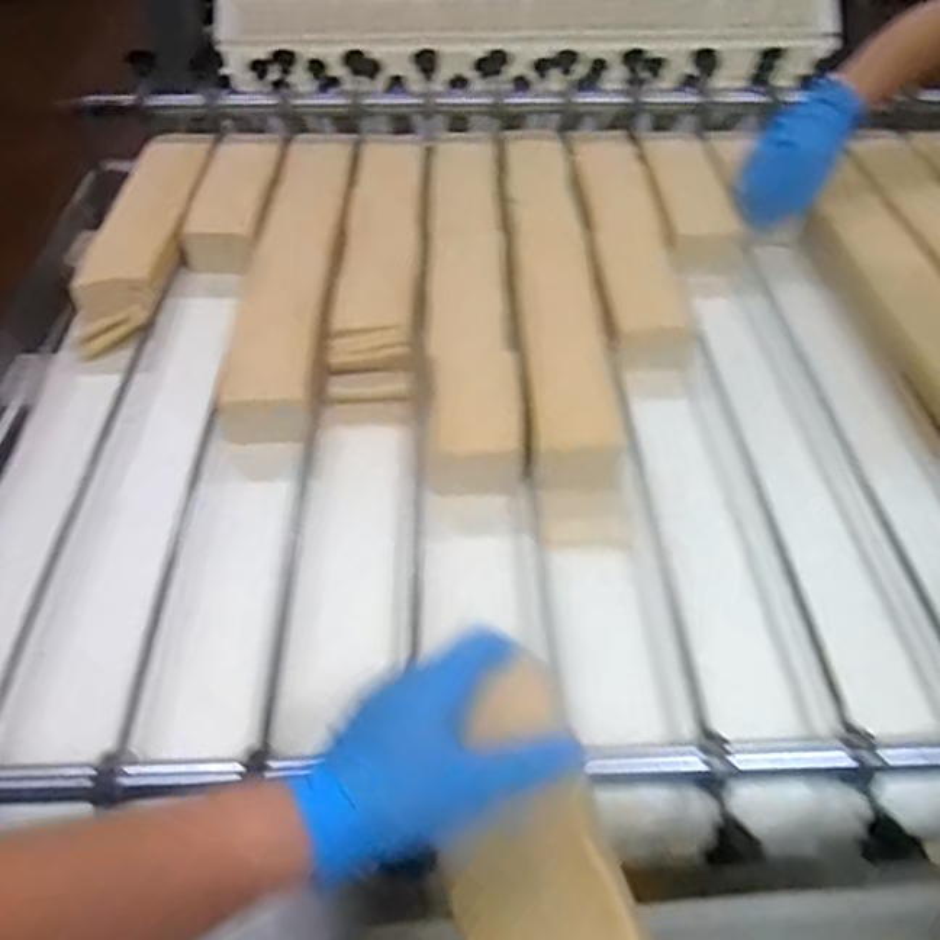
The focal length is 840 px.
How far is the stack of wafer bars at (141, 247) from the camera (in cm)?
95.4
